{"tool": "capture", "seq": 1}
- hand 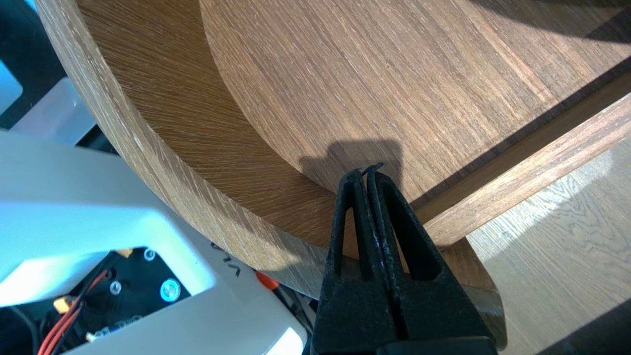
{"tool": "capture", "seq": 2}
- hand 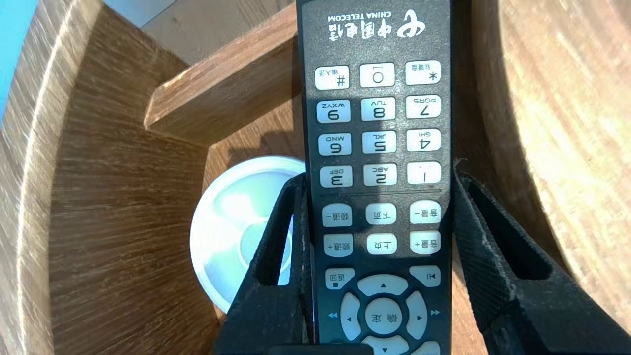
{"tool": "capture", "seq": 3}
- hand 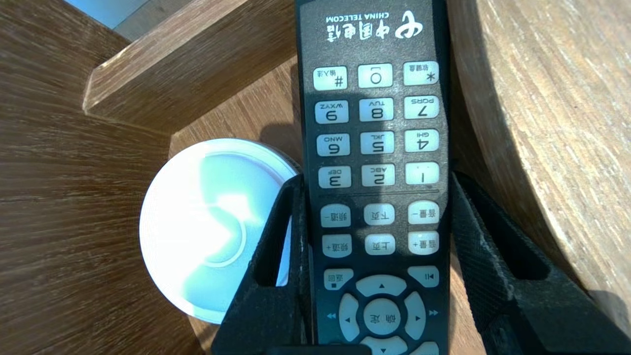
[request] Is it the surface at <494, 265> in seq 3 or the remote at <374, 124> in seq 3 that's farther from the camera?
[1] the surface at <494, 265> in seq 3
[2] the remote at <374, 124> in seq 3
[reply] 2
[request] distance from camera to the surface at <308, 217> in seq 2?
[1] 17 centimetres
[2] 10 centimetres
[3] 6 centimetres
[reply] 2
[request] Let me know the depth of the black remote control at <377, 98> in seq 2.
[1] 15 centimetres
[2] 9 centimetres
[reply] 2
